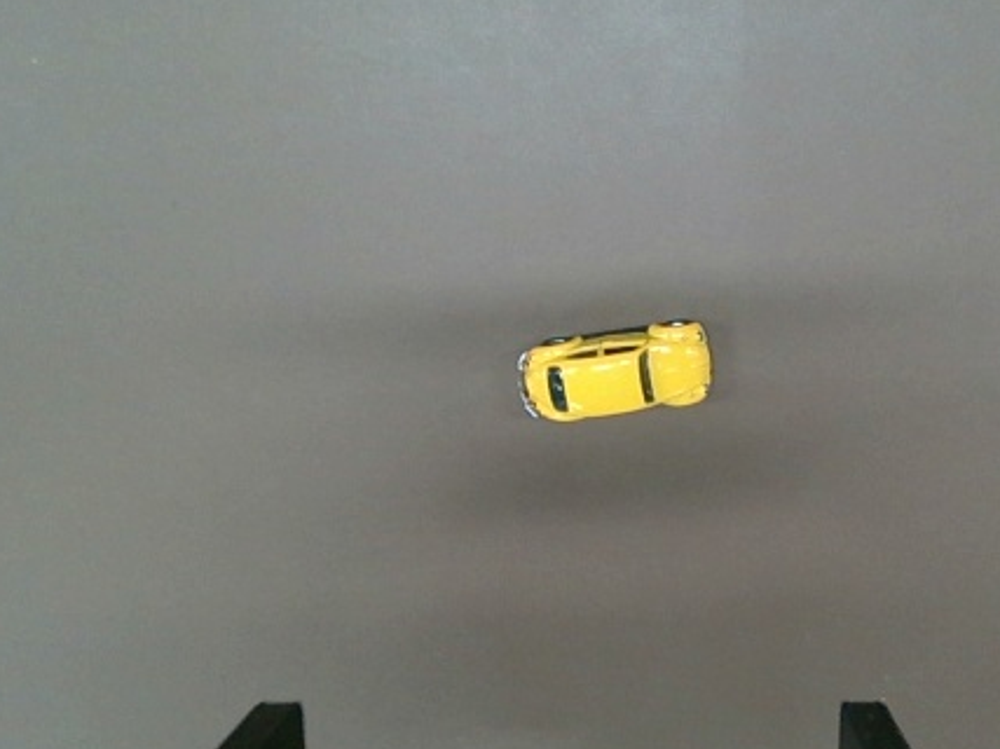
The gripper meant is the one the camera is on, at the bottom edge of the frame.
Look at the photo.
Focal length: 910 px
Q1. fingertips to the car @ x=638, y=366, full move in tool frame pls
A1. 1.3 centimeters right, 3.8 centimeters up, 34.0 centimeters forward

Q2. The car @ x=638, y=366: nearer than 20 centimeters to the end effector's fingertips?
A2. no

